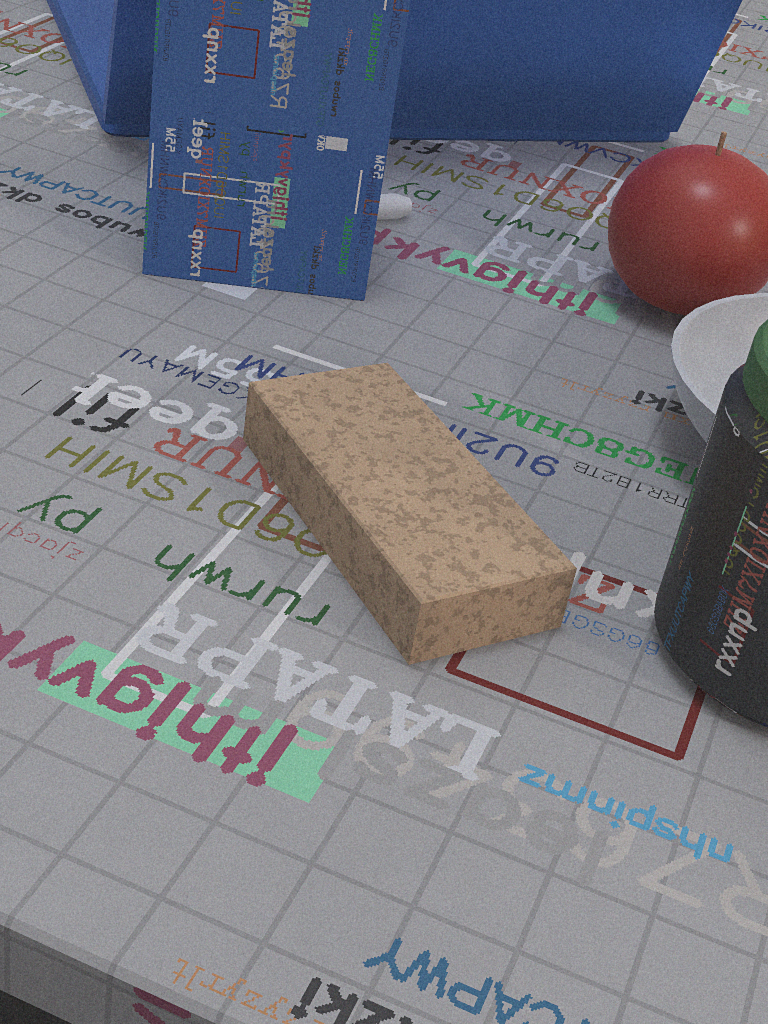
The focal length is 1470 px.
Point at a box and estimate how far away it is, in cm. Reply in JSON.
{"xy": [406, 511], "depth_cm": 47.2}
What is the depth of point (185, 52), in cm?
57.5
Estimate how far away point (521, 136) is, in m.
0.819
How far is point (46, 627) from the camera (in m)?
0.442
